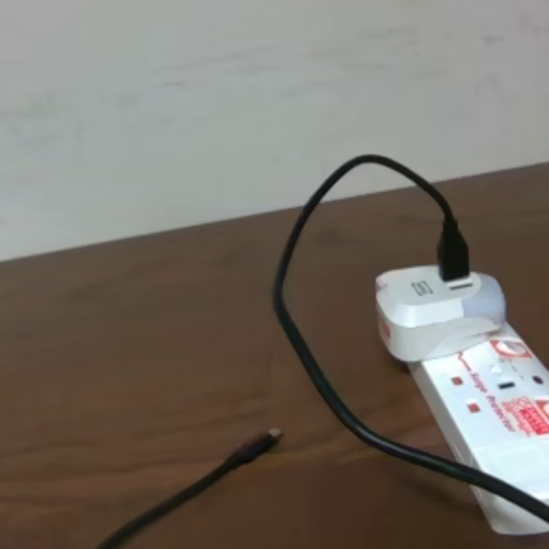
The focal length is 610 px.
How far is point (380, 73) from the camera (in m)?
0.56
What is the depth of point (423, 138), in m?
0.59
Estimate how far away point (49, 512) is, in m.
0.33
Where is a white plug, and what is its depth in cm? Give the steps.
Position in the image: (438, 317)
Opposite edges: (380, 320), (503, 299)
Apparent size = √((503 - 380)² + (320 - 299)²) = 125 px
Actual size ≈ 6.9 cm
Depth = focal length × actual size / apparent size = 610 × 6.9 / 125 = 33.7 cm
